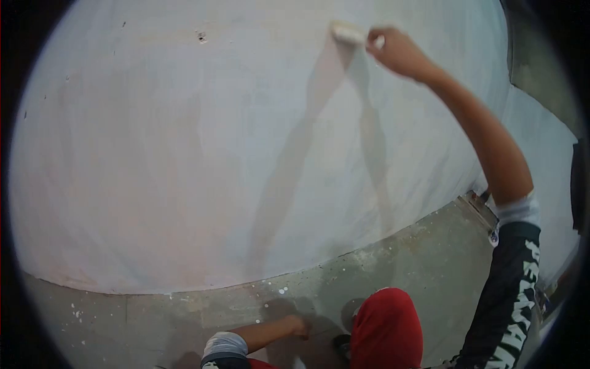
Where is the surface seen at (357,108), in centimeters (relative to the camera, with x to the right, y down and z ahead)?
(14.5, -19.2, 41.9)

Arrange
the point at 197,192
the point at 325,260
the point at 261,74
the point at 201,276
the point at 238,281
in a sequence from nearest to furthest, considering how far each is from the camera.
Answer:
the point at 261,74, the point at 197,192, the point at 201,276, the point at 238,281, the point at 325,260

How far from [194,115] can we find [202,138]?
49 millimetres

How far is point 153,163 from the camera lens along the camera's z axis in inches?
12.08

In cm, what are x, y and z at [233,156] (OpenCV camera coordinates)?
(-13.2, -6.1, 37.2)

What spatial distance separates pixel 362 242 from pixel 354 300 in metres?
0.324

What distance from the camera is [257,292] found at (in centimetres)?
70.8

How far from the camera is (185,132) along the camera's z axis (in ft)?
0.977

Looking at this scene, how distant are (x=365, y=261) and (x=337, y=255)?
16.7cm

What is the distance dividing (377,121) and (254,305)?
0.810 m

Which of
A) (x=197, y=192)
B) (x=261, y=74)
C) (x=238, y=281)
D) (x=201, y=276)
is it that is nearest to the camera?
(x=261, y=74)

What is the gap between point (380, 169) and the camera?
2.006ft

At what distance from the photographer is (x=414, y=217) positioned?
3.818 feet

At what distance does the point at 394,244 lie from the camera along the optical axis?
40.98 inches

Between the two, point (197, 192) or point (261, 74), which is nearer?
point (261, 74)

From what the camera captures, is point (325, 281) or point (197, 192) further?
point (325, 281)

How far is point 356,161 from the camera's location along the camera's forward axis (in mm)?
533

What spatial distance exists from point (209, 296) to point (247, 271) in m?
0.234

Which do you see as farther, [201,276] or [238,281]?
[238,281]

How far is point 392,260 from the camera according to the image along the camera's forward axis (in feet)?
3.061

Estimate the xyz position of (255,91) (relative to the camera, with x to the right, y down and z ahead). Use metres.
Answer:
(-0.078, -0.172, 0.305)

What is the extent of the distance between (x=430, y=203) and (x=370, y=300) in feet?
3.838

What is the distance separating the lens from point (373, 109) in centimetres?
44.4
